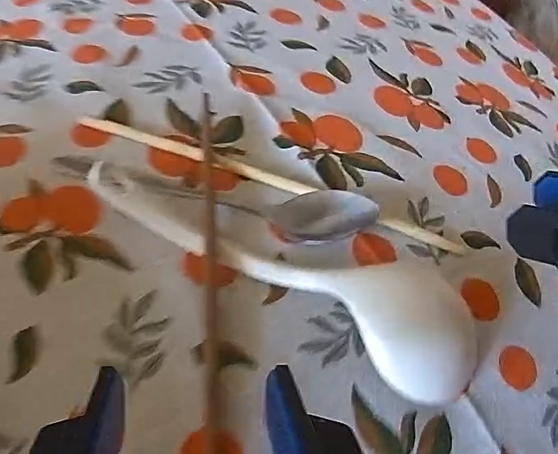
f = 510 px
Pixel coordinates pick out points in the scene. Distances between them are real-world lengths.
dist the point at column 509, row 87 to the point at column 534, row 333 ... 20.5 centimetres
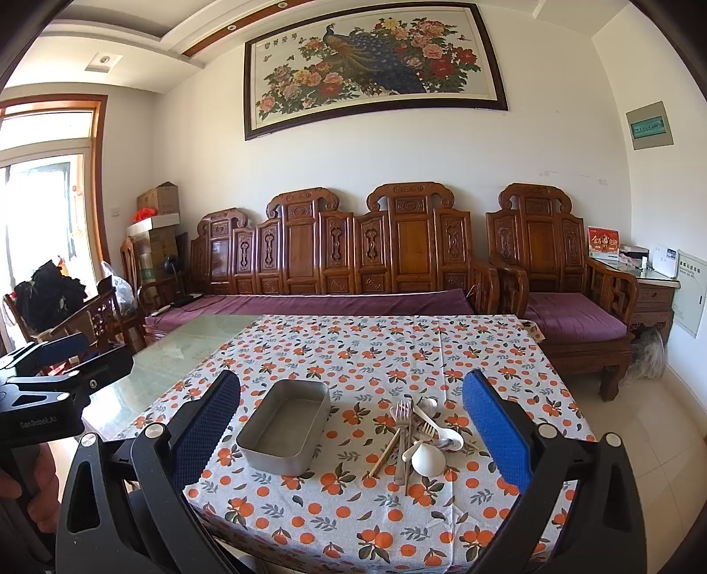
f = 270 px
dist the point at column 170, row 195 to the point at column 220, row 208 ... 59.1 centimetres
